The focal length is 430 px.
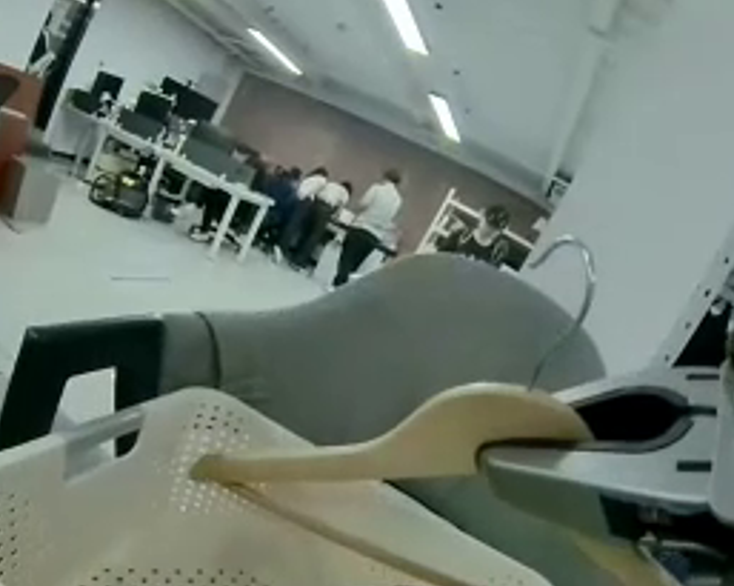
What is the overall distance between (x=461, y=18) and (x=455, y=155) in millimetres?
1562

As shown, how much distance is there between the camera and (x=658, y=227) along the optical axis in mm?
510

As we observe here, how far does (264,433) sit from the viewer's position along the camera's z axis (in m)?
0.353

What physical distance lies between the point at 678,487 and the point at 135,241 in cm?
400.6

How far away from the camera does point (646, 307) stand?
20.20 inches

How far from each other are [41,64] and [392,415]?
17.088ft

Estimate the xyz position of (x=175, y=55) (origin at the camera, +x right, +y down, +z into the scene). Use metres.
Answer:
(-2.251, -2.884, 4.812)

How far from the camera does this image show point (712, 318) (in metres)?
1.043

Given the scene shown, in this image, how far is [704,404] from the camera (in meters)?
0.145

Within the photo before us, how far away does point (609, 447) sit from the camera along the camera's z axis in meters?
0.149

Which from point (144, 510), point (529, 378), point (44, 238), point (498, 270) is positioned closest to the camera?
point (144, 510)

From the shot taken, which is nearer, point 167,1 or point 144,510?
point 144,510

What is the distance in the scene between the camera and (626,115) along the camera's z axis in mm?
519

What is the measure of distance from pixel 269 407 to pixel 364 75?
4935 mm

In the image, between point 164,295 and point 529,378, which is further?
point 164,295

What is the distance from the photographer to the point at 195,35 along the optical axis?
4887 millimetres

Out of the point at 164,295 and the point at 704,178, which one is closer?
the point at 704,178

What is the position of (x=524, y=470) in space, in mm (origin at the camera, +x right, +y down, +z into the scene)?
(64, 70, 157)

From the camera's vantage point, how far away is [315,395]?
42.7 cm

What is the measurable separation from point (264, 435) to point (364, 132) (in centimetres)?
479.2

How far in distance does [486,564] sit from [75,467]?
0.318 meters

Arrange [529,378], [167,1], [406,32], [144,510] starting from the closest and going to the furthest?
[144,510] → [529,378] → [406,32] → [167,1]

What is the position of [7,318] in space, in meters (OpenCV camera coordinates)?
(-1.645, 0.051, 1.679)
